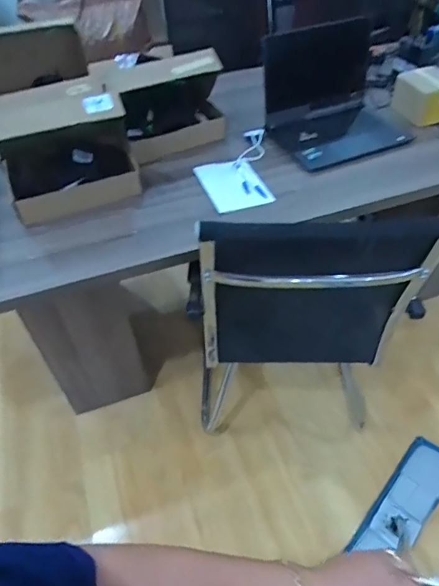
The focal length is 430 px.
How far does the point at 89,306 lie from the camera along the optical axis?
45.37 inches

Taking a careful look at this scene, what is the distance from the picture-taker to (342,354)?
1.110 metres

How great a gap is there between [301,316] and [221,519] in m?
0.690

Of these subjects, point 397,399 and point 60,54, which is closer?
point 60,54

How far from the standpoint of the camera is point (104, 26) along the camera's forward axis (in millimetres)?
2207

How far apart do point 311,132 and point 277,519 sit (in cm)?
111.4

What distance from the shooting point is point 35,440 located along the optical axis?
55.22 inches

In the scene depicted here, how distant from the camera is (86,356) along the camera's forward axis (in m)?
1.300

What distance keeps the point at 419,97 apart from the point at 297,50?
38.1 centimetres

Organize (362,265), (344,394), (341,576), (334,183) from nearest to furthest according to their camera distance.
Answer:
(341,576), (362,265), (334,183), (344,394)

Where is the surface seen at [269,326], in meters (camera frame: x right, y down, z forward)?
(0.121, 0.080, 1.050)

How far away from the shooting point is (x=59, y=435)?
1.434 metres

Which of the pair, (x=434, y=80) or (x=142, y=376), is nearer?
(x=434, y=80)

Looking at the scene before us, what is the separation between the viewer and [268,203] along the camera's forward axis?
106.3 centimetres

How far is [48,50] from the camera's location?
1234mm

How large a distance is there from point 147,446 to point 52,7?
220.6 centimetres

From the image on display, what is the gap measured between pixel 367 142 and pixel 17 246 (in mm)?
950

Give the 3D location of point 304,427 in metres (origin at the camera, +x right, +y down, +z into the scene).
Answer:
(0.295, 0.463, 1.500)

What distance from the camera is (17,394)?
1.909 metres

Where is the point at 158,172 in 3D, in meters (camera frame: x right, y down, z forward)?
(-0.163, -0.324, 1.169)

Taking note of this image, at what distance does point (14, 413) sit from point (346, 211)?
3.833 ft

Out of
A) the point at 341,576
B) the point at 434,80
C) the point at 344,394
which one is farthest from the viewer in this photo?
the point at 344,394

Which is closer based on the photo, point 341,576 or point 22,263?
point 341,576
